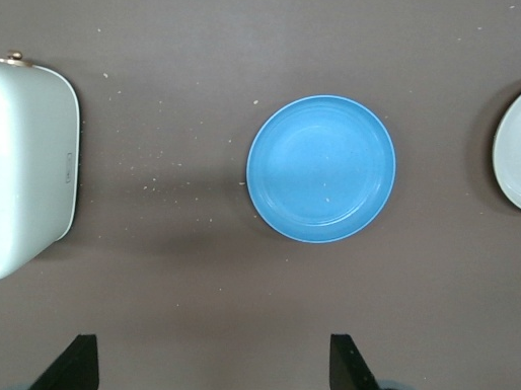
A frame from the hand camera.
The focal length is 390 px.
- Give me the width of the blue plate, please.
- roughly 20.0 centimeters
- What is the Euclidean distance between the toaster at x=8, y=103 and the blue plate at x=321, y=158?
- roughly 37.2 centimeters
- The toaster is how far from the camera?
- roughly 36.0 centimeters
